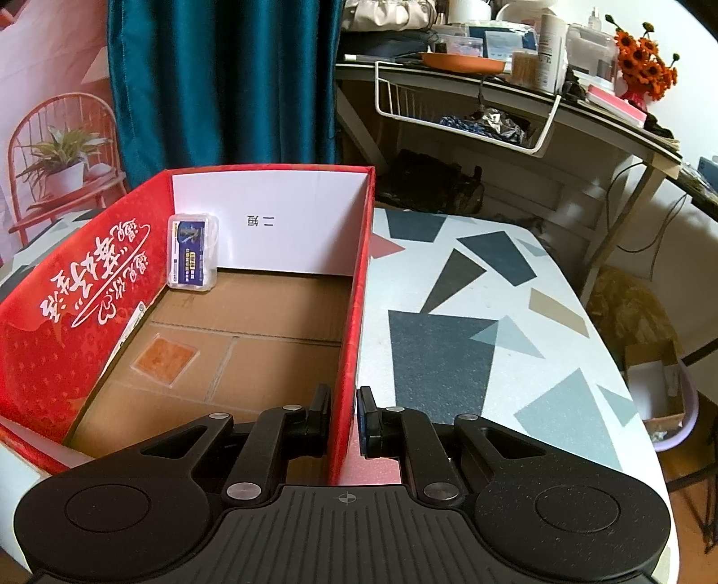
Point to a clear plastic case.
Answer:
[192,251]

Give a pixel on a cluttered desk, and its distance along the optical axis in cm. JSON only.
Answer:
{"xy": [515, 90], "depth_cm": 40.6}

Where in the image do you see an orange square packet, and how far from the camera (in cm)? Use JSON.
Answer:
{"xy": [164, 356], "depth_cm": 27.5}

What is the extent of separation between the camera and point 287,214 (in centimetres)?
33.2

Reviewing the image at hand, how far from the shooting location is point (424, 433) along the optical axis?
0.256 ft

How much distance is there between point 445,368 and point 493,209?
37.07 inches

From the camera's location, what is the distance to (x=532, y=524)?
43 millimetres

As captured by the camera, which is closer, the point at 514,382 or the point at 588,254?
the point at 514,382

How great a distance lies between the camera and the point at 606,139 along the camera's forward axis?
359 mm

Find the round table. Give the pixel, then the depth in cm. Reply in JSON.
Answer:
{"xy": [471, 314], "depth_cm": 34.6}

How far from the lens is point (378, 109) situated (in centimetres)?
56.3

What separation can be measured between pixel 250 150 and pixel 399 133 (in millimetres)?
706

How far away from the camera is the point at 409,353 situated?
30.0 cm

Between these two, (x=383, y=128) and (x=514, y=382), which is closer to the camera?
(x=514, y=382)

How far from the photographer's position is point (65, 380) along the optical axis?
194mm

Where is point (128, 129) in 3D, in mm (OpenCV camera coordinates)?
(-398, -348, 460)

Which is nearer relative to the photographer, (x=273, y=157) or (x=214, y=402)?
(x=214, y=402)

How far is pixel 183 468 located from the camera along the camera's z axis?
6.1cm

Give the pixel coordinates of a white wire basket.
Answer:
[462, 112]

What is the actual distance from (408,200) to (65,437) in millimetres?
892

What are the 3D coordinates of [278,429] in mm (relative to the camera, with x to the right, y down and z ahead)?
(-16, 29, 81)

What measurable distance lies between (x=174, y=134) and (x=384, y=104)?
1.387 ft
